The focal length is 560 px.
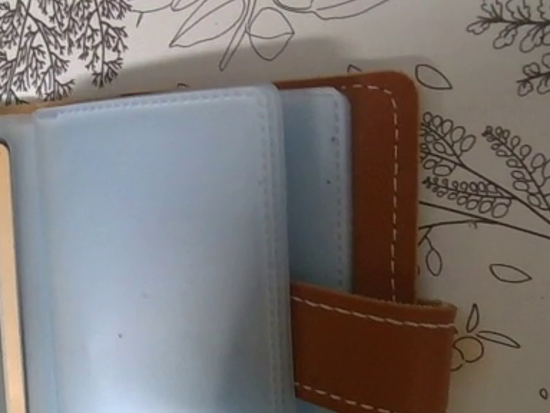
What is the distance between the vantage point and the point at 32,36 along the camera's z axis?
5.03 inches

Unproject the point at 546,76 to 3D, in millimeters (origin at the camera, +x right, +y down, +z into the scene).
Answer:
(44, -21, 99)

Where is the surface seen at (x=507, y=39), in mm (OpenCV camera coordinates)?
(39, -28, 101)

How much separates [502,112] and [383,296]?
0.123ft

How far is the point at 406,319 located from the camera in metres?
0.094

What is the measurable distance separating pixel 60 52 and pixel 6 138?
0.024 meters

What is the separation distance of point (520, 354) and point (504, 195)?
0.029 m

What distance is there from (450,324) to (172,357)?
0.051 metres

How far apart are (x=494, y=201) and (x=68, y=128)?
0.081 m

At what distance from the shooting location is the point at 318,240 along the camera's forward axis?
103mm

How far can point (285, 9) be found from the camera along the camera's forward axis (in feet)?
0.363

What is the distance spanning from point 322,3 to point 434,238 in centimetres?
4.8

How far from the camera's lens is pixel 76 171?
0.360ft

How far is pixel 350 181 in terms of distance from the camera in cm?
10.2

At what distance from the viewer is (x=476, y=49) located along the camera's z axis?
0.102m

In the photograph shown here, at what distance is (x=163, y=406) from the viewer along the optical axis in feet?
0.358

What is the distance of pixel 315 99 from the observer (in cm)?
10.0

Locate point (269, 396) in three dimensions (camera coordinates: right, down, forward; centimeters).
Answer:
(-0.1, 3.5, 10.1)
